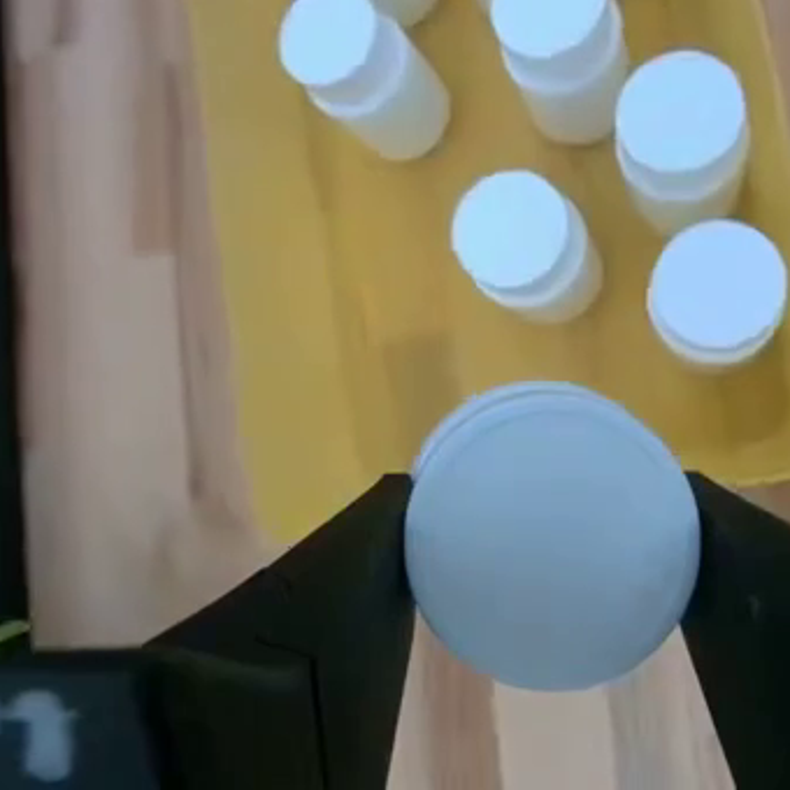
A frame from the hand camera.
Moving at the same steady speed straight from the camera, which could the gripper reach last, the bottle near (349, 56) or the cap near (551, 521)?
the bottle
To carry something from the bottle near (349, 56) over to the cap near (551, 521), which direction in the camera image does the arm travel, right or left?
right
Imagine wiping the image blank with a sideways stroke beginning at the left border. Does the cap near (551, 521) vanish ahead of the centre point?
no
